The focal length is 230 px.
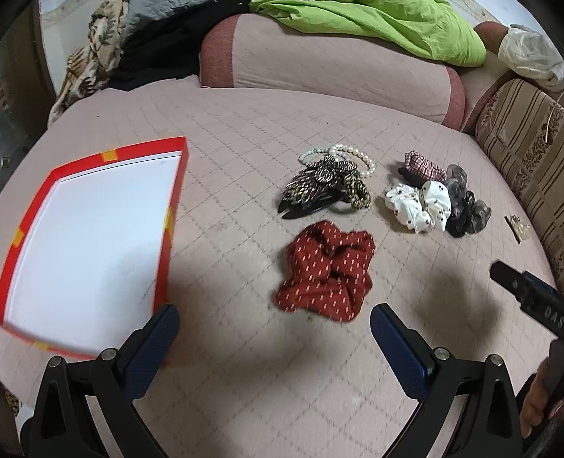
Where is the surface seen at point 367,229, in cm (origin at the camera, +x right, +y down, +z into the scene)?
(9.6, 0.0, 24.2)

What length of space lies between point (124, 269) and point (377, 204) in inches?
11.49

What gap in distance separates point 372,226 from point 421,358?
0.653 ft

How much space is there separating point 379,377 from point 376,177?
256mm

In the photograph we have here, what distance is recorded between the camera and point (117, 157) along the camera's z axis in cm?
25.2

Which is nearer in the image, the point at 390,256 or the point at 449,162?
the point at 390,256

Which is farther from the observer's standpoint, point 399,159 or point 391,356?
point 399,159

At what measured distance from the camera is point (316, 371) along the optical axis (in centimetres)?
14.9

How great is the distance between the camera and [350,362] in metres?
0.155

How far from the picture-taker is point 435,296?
0.648ft

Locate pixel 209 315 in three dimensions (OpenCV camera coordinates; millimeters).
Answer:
(-59, 71, 169)

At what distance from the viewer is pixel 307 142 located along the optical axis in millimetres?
327

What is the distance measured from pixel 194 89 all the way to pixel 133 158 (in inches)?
12.58

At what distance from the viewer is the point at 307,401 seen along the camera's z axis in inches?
5.29

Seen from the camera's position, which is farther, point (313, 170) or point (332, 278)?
point (313, 170)

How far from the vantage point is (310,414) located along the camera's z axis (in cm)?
12.8

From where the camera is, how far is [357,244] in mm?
195

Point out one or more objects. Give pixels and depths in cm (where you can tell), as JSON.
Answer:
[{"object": "red polka-dot fabric scrunchie", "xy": [327, 274], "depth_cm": 17.4}, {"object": "lime-green blanket", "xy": [380, 25]}, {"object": "pink bolster", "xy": [332, 70], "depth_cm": 46.0}, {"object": "red-rimmed white tray", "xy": [172, 200], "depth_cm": 20.8}]
